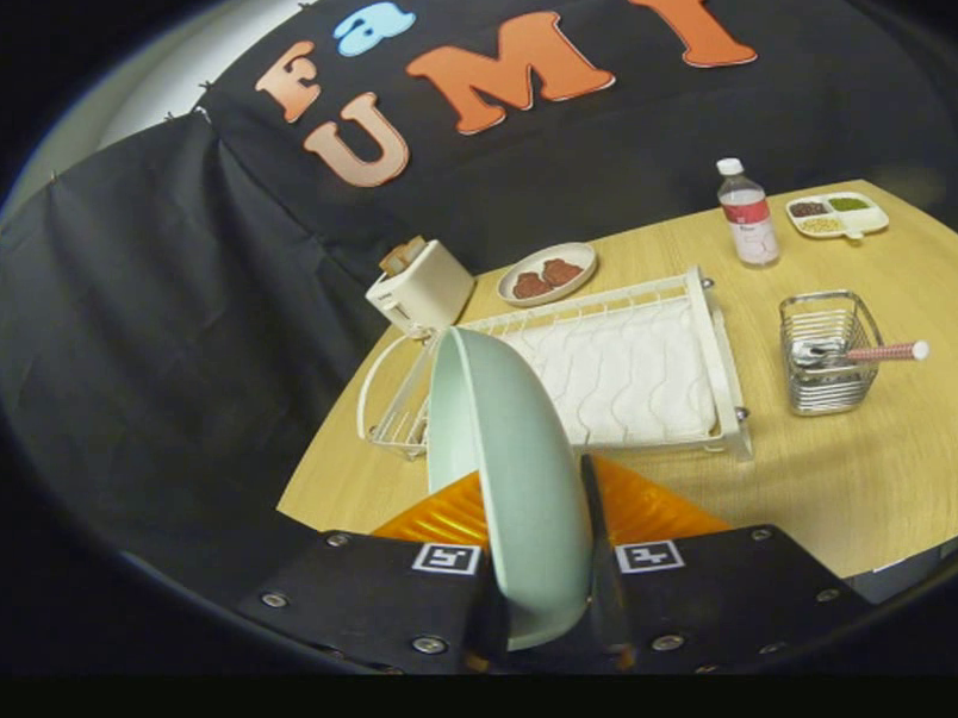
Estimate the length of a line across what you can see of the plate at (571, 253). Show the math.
Actual span ≈ 19.5 cm
Edges: (497, 290), (595, 261)
Span in pixels = √((595 − 497)² + (290 − 261)²) = 102 px
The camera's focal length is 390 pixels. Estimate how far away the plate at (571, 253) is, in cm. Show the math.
Depth = focal length × actual span ÷ span in pixels = 390 × 19.5 ÷ 102 = 74.6 cm
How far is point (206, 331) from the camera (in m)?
0.756
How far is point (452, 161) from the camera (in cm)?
75.3
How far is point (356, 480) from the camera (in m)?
0.531
